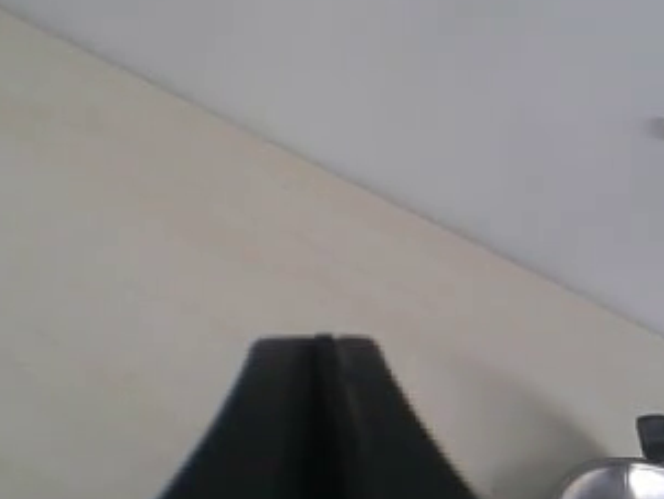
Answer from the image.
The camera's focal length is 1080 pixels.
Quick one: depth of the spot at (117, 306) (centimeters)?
Approx. 49.6 cm.
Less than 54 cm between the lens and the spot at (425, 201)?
No.
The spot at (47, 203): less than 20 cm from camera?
No.
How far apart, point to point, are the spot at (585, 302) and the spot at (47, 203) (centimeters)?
Approx. 35.4 cm.
